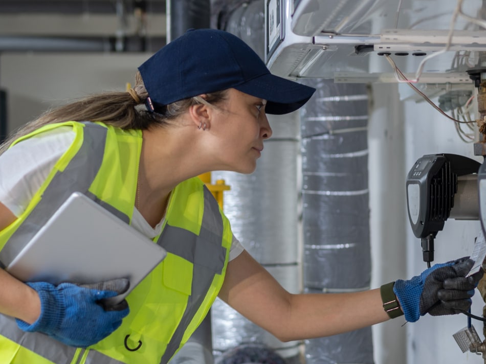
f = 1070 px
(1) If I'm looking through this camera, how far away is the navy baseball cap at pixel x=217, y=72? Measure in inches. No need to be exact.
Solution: 64
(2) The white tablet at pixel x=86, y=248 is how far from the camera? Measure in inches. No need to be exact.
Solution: 62
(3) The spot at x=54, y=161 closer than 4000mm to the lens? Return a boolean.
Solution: true
